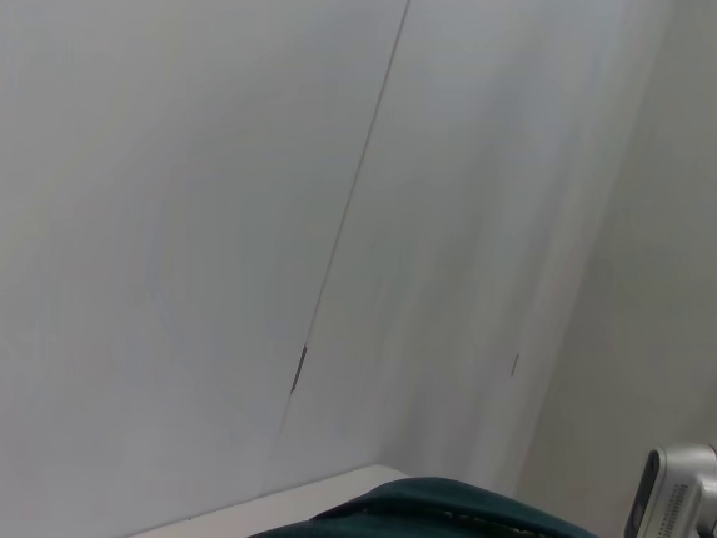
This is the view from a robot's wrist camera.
Who is nearer to the camera, the spot at pixel (x=602, y=400) or the spot at pixel (x=543, y=29)? -> The spot at pixel (x=543, y=29) is closer.
Who is nearer to the camera, the spot at pixel (x=534, y=258) or the spot at pixel (x=53, y=128)? -> The spot at pixel (x=53, y=128) is closer.
Who is nearer to the camera, the spot at pixel (x=103, y=70) or the spot at pixel (x=169, y=215)? -> The spot at pixel (x=103, y=70) is closer.
distance from camera to the spot at pixel (x=589, y=188)? -> 55.9 inches.
